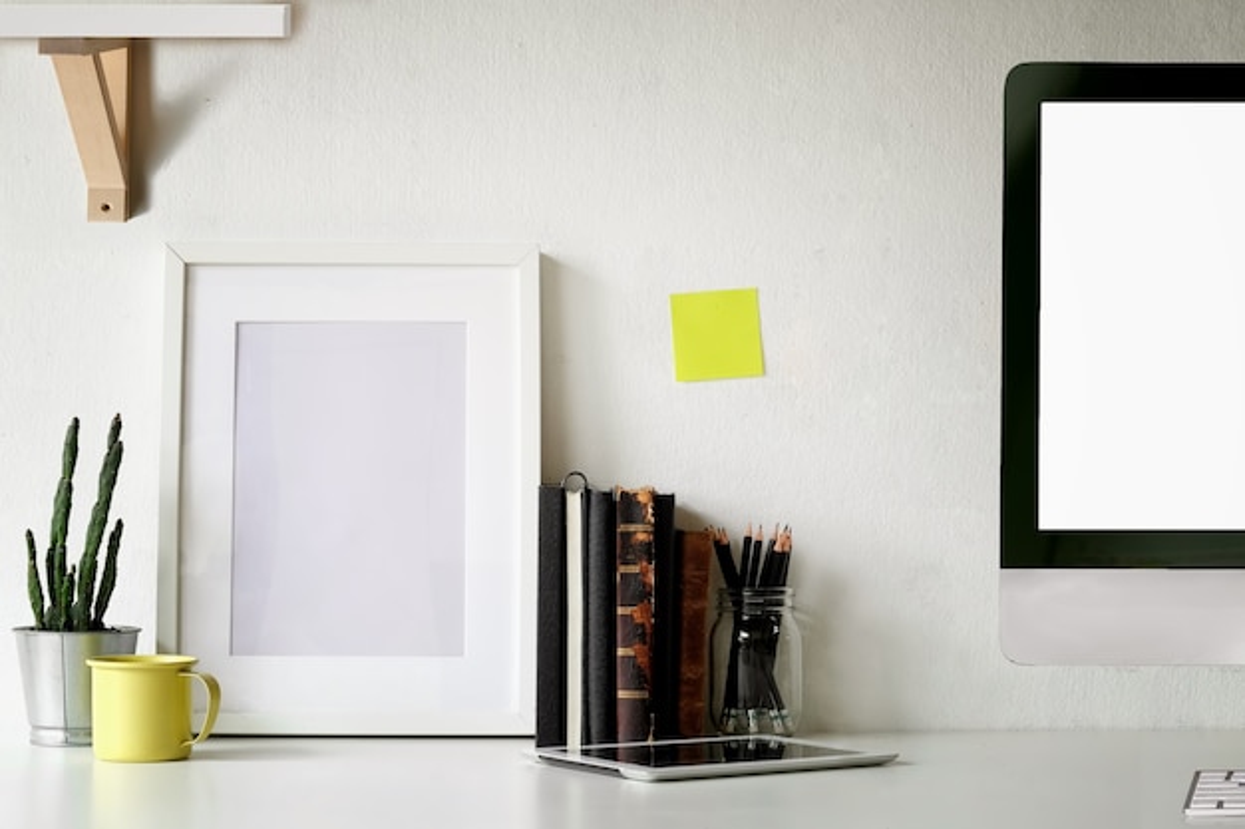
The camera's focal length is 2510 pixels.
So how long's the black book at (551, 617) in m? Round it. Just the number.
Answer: 0.2
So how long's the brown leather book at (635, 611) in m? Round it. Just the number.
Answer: 0.2
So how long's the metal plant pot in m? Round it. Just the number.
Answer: 0.1
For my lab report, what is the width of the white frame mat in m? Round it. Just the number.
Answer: 0.3
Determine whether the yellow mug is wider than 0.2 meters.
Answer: no
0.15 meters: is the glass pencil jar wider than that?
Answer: no
